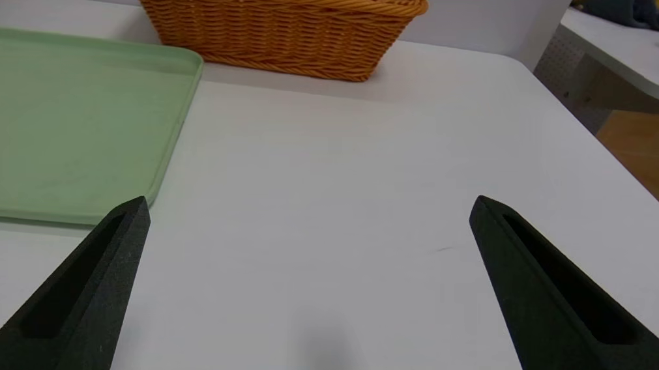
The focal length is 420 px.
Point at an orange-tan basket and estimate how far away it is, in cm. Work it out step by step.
Position in the image: (319, 34)
Endpoints: (159, 36), (397, 36)
Size in the image = 397 - 159 = 238 px
Real size ~ 24.0 cm
Distance = focal length * real size / size in the image = 420 * 24.0 / 238 = 42.4 cm
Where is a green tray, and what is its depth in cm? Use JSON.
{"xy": [17, 123], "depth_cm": 32.5}
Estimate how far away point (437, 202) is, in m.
0.312
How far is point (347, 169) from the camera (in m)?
0.333
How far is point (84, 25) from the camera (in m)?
0.492
